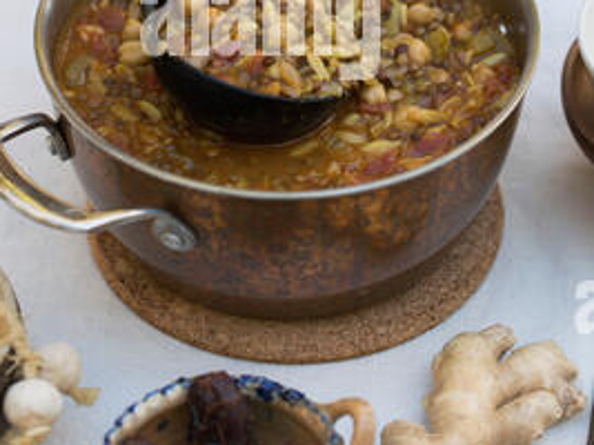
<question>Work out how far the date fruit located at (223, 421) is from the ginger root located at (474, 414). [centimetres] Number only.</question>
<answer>11.5</answer>
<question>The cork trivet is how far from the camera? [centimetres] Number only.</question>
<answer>81.5</answer>
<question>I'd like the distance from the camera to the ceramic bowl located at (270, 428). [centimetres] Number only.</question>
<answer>73.1</answer>
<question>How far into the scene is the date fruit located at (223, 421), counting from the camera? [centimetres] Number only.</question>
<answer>71.5</answer>
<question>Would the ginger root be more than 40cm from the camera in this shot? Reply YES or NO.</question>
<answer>YES</answer>
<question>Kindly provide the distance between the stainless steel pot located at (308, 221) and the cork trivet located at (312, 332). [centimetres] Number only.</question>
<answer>9.7</answer>
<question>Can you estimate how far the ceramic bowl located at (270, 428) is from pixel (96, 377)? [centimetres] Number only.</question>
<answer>10.4</answer>
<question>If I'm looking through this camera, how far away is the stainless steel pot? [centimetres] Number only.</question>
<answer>73.9</answer>
